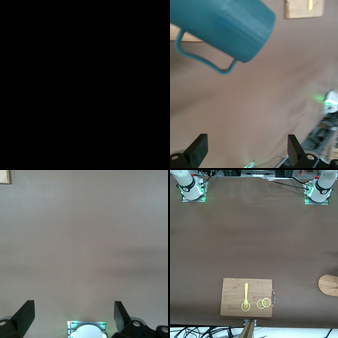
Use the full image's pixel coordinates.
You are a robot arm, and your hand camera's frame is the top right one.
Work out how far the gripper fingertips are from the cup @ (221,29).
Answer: about 13 cm
